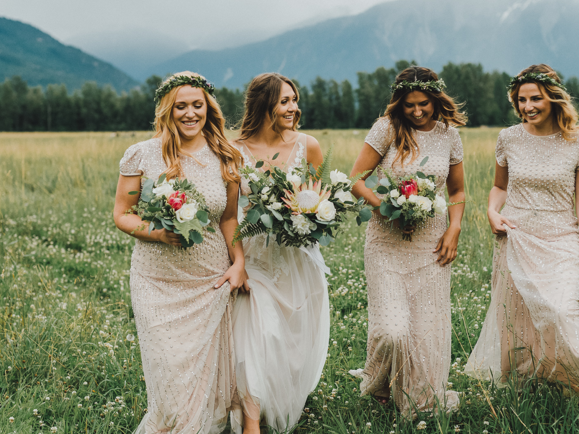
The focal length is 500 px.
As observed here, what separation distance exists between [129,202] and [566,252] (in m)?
3.16

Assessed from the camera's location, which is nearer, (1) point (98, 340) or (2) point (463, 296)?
(1) point (98, 340)

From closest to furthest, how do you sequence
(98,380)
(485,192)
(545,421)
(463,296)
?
(545,421), (98,380), (463,296), (485,192)

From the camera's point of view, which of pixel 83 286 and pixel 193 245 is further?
pixel 83 286

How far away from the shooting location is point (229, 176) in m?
3.71

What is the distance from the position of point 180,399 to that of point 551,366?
2.55m

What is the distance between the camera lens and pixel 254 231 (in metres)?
3.48

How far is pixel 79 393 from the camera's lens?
4212mm

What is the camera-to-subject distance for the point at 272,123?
4237 mm

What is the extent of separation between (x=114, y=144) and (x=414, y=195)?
1779 centimetres

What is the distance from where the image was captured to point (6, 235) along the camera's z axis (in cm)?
836

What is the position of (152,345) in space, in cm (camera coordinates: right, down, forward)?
(-93, 87, 343)

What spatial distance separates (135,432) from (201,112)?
232 centimetres

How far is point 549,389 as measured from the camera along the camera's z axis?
136 inches

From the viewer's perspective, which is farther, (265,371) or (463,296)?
(463,296)

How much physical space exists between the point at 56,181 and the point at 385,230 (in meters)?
11.4

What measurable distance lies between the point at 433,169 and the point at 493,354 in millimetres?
1564

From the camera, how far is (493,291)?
407 centimetres

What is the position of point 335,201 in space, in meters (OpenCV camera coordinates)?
(0.32, -0.11, 3.44)

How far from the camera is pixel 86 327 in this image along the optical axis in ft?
16.6

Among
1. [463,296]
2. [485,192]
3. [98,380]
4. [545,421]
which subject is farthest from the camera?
[485,192]

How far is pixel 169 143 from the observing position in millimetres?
3643

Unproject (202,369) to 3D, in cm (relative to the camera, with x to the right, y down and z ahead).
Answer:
(-61, 106, 350)
